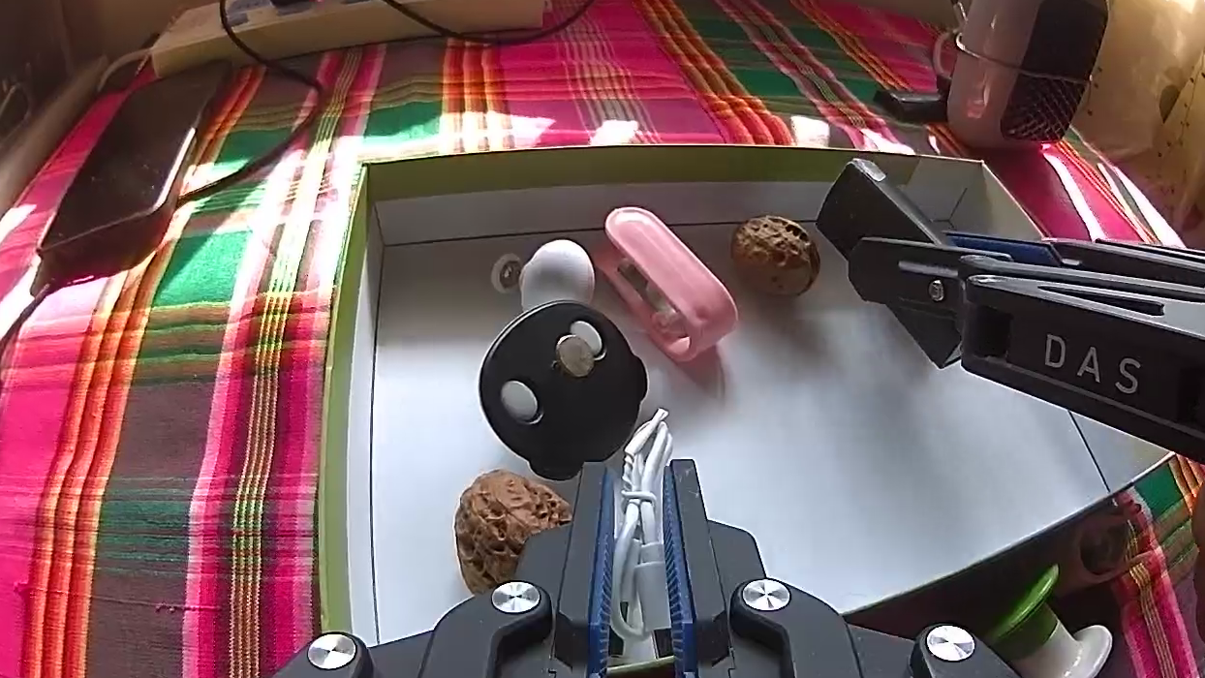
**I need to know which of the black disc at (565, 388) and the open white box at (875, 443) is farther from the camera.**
open white box

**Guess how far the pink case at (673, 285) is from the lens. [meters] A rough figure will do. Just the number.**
0.16

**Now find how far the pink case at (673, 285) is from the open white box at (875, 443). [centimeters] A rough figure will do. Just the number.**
8

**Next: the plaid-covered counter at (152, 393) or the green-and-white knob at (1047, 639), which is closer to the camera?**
green-and-white knob

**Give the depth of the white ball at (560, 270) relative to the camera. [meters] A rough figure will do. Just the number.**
0.16

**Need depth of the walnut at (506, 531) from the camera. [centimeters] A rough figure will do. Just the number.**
11

